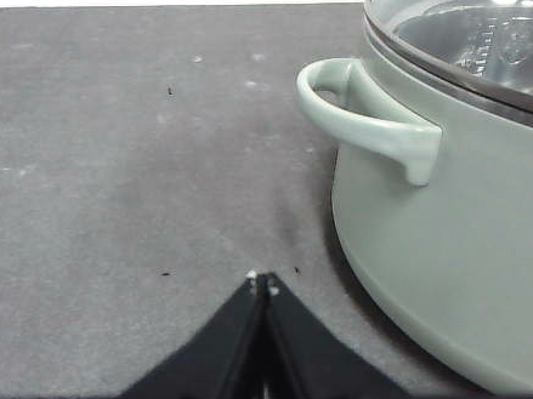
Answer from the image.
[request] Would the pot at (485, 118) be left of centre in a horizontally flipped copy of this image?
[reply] yes
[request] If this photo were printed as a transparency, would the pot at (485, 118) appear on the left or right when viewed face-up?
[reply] right
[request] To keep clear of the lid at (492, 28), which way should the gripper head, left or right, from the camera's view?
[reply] left
